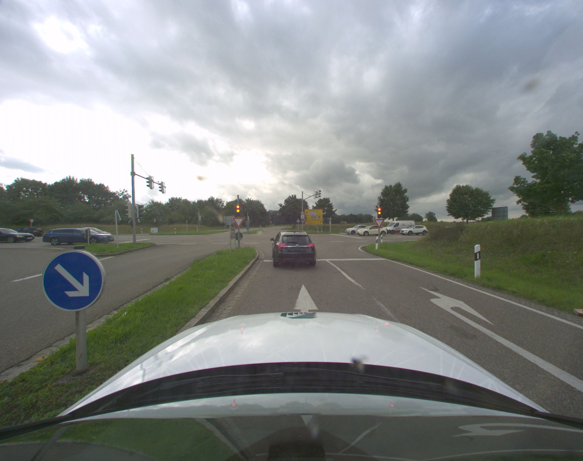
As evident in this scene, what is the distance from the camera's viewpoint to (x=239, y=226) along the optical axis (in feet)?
50.3

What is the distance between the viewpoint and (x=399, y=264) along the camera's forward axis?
934cm

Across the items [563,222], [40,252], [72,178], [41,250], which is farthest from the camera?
[72,178]

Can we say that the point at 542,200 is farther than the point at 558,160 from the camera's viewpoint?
Yes

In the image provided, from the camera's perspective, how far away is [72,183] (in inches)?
2155

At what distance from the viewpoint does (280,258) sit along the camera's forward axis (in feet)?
27.7

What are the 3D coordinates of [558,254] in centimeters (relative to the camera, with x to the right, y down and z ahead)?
(860, 80, 715)

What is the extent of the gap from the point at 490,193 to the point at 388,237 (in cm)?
3887

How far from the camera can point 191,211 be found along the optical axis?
247ft

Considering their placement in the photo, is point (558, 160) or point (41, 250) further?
point (41, 250)

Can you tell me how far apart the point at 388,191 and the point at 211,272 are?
52384 mm

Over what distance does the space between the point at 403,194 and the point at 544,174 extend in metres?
36.8

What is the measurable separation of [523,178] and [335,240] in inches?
607

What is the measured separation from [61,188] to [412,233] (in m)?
78.2

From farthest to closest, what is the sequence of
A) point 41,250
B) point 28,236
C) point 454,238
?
point 28,236
point 41,250
point 454,238

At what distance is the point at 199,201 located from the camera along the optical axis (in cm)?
7996

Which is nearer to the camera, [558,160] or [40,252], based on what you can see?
[558,160]

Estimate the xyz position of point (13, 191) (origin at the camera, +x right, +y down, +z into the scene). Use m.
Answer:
(-62.20, -8.13, 48.02)

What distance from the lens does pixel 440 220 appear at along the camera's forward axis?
59.2m

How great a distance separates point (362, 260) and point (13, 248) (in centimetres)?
2640

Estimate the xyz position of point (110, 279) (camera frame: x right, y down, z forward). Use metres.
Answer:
(-1.97, 0.53, 2.32)

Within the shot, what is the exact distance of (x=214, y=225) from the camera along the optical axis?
67.7 meters

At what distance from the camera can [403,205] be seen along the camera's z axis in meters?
49.1
